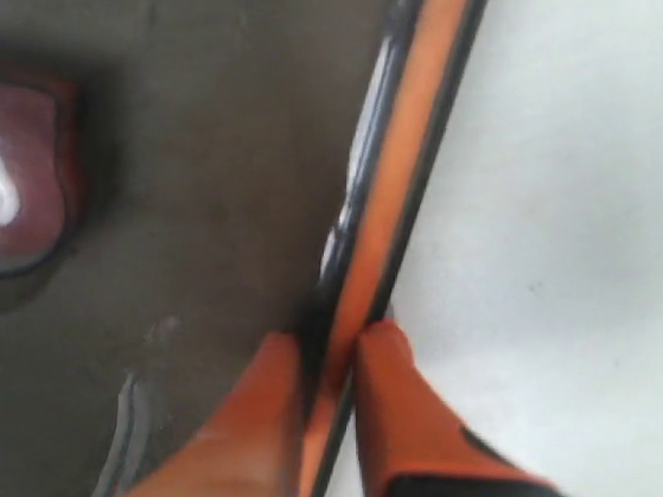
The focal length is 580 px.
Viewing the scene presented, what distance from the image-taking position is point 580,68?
0.105 metres

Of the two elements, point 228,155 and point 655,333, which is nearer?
point 228,155

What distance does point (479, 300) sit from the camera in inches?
5.05

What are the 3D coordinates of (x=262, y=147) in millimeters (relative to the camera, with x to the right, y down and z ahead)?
(-12, -18, 103)

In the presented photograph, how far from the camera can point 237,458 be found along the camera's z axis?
0.075m

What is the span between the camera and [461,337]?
13.3 centimetres

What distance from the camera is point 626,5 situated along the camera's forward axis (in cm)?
10.1

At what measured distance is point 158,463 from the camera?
0.140 m

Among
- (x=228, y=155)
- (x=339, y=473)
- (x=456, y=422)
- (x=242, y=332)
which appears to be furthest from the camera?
(x=339, y=473)

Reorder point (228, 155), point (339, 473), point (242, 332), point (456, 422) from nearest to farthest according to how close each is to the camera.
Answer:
point (456, 422) < point (228, 155) < point (242, 332) < point (339, 473)

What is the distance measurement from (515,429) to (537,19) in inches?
3.81

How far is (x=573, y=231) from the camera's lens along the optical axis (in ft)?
0.399

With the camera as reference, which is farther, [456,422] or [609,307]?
[609,307]

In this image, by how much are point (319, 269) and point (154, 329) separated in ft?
0.122

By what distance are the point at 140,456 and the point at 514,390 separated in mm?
89

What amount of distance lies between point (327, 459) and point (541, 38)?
0.326 feet

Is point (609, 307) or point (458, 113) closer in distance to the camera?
point (458, 113)

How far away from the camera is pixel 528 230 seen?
0.121m

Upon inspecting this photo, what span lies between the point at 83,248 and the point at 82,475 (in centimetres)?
6.1

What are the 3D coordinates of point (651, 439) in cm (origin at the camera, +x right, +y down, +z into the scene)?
(8.1, 4.8, 15.3)

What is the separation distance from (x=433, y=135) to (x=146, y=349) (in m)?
0.074

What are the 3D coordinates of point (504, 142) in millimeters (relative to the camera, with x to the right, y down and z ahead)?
(33, -20, 111)

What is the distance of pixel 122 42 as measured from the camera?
0.094 meters
